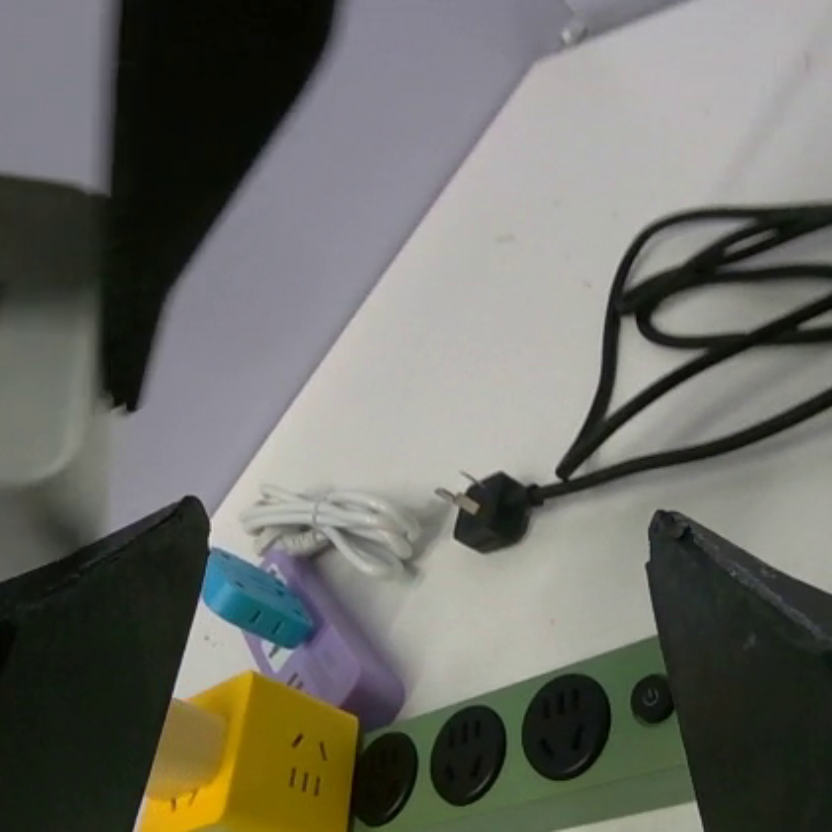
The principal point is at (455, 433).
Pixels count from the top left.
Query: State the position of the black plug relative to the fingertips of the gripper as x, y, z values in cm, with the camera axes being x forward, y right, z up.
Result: 22.7, 2.5, -1.8
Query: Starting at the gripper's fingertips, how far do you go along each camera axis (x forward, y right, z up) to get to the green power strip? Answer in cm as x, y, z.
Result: 9.4, 5.9, -8.9
